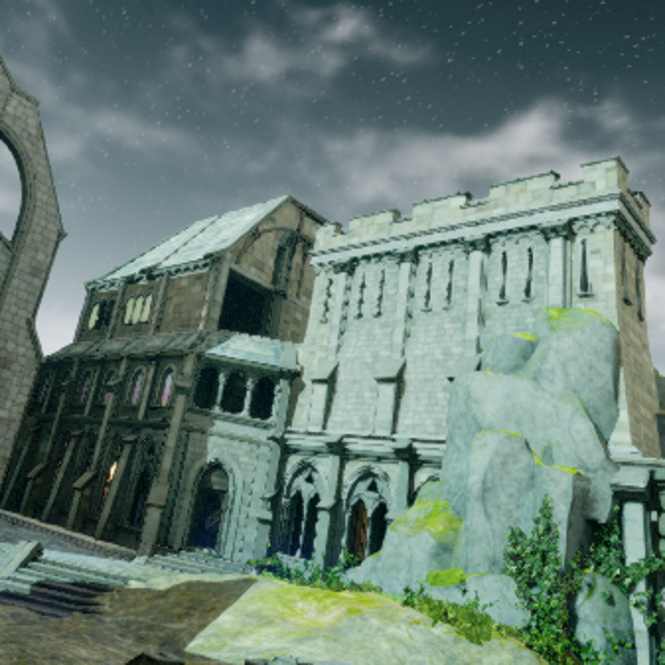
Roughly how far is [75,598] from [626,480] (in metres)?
16.1

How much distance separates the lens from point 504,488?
20.4 meters

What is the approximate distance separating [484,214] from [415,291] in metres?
4.25

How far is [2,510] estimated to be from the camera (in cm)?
3388

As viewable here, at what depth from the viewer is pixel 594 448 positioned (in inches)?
824

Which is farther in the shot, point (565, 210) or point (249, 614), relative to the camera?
point (565, 210)

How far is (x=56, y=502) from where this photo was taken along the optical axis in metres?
31.5

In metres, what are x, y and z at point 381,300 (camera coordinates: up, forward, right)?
(1.57, 29.51, 2.03)

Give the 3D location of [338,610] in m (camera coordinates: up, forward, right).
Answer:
(-7.19, 17.68, -0.03)

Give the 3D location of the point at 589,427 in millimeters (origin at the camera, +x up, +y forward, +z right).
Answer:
(-2700, 21158, 7486)

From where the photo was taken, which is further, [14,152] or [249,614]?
[14,152]

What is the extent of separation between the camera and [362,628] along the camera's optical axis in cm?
1689

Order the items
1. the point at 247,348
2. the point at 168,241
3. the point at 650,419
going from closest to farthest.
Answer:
the point at 650,419
the point at 247,348
the point at 168,241

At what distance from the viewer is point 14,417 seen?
1096 inches

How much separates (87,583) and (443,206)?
20378mm

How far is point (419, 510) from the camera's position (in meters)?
23.3

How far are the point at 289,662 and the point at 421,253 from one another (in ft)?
66.0

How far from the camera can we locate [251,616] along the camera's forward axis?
56.5ft

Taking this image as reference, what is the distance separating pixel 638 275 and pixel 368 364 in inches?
423

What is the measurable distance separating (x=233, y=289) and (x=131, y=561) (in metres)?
25.4

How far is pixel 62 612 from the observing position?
56.4ft

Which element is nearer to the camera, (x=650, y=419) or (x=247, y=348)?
(x=650, y=419)

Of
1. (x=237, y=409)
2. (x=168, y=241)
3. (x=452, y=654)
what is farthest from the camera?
(x=237, y=409)
